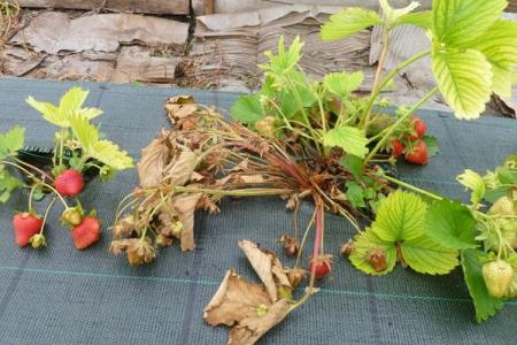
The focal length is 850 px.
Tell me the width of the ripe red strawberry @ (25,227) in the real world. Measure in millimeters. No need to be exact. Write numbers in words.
twenty-seven millimetres
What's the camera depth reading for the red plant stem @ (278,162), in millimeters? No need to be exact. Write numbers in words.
eight hundred eighty millimetres
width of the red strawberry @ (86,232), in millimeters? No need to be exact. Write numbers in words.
twenty-five millimetres
